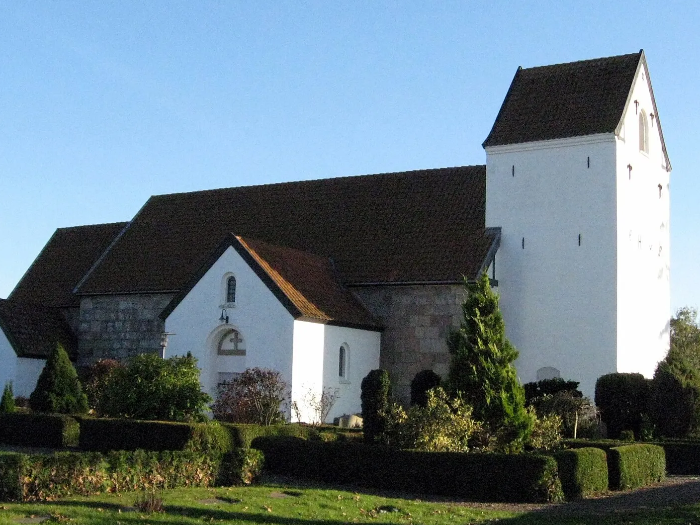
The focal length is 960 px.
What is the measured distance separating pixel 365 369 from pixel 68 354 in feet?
38.2

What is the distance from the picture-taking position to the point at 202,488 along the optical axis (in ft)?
50.4

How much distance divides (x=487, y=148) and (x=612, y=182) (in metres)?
4.29

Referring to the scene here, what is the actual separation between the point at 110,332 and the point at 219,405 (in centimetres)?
977

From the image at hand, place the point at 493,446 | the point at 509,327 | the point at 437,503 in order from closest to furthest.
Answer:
the point at 437,503, the point at 493,446, the point at 509,327

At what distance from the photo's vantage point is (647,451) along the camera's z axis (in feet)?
65.5

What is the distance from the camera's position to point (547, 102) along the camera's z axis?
32.0 m

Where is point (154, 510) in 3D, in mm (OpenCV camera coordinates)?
(-2626, 3345, 12751)

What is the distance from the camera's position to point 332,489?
16.7 meters

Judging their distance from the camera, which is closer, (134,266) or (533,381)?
(533,381)

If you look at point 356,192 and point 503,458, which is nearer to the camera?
point 503,458

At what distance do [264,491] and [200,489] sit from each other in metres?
1.10

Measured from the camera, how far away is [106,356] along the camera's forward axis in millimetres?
34871

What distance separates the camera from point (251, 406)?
998 inches

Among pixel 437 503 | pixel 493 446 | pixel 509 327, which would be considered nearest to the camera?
pixel 437 503

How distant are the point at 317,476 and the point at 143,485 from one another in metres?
4.39

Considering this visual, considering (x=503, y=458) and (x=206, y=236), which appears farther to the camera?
(x=206, y=236)

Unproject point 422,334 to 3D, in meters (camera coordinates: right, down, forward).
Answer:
(2.30, 2.30, 30.52)

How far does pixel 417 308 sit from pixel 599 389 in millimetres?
6123

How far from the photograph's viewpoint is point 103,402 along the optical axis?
27935 millimetres

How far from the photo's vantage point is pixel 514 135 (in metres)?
31.6

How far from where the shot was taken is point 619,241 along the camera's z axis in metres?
29.8

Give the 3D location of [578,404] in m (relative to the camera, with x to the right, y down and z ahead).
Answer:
(6.14, 3.81, 26.04)
